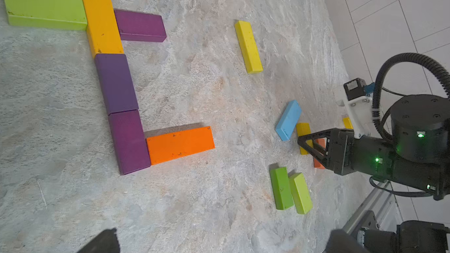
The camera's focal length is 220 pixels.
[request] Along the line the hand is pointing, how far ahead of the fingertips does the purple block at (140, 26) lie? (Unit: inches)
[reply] 8.3 in
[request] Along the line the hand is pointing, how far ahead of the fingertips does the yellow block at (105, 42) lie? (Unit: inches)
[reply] 6.8 in
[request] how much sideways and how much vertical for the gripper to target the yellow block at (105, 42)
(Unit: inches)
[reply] 4.9 in to the left, 1.8 in up
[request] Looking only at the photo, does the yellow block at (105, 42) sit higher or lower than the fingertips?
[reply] higher
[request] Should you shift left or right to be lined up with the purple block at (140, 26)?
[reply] left
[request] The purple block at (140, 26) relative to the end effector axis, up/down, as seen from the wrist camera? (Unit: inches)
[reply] 2.2 in up
